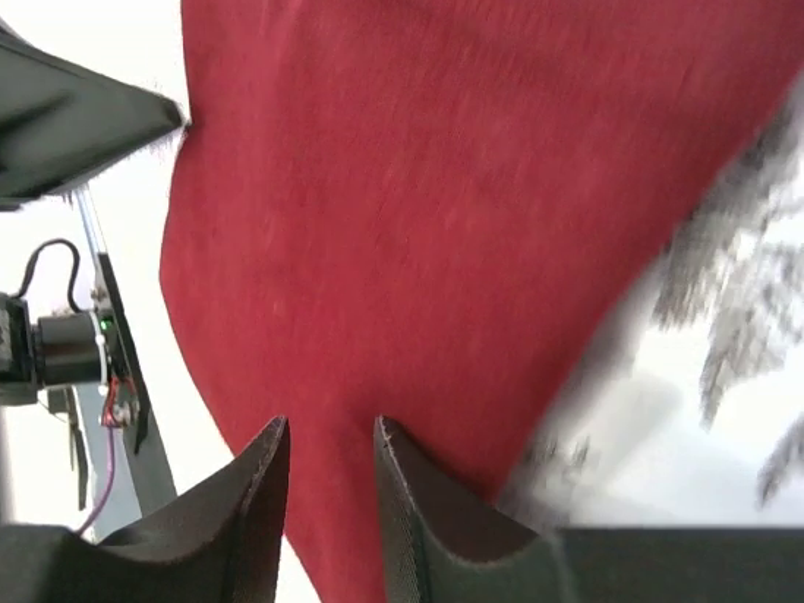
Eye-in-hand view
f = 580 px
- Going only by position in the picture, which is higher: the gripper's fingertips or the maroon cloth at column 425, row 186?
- The maroon cloth at column 425, row 186.
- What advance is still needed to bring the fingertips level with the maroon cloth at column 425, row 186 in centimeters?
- Roughly 2.8 cm.
